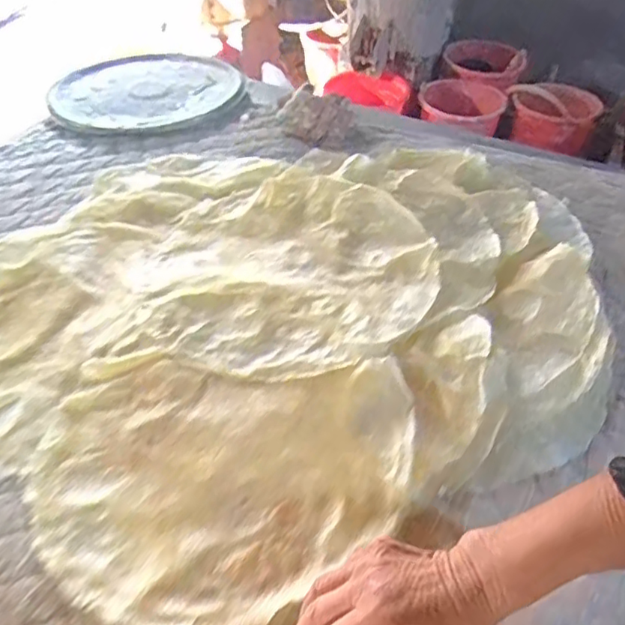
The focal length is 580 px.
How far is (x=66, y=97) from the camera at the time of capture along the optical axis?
1040mm

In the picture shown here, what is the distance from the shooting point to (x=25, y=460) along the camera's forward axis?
22.12 inches

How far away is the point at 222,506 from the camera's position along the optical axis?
0.519 metres

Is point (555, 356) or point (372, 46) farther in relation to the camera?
point (372, 46)

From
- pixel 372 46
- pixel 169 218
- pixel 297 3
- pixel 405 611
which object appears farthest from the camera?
pixel 297 3

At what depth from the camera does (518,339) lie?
63.4 cm

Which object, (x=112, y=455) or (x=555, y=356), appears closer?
(x=112, y=455)

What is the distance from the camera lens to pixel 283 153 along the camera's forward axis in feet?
3.040

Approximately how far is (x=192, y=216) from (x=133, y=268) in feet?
0.350

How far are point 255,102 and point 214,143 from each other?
0.150m

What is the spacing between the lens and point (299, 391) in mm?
581

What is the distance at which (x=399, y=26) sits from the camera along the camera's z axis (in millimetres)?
1885

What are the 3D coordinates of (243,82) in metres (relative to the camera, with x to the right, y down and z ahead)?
(-0.131, -0.434, 1.089)

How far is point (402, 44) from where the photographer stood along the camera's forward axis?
198.1cm

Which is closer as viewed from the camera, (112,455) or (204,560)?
(204,560)

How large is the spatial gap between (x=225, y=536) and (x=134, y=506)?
91 mm

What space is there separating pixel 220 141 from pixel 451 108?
1.263 m

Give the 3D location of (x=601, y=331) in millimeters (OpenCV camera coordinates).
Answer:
(317, 21, 634)

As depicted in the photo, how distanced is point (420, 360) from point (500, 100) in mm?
1668

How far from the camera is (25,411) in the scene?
0.600 m

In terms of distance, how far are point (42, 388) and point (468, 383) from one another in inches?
17.51

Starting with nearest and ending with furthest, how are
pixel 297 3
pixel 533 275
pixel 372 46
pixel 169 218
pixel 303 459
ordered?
pixel 303 459
pixel 533 275
pixel 169 218
pixel 372 46
pixel 297 3

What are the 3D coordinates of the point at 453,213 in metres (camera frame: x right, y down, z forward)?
(0.193, -0.136, 0.791)
